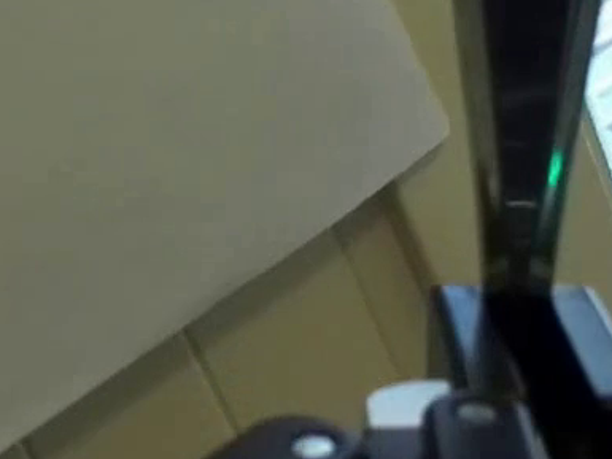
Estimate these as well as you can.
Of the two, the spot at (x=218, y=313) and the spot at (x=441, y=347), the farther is the spot at (x=218, y=313).
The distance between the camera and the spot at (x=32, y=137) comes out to 0.430 m.
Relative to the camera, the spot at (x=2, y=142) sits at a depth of 0.425 m.
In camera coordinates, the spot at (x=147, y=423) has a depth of 0.502 m.
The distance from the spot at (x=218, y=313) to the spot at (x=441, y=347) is 0.362 m.
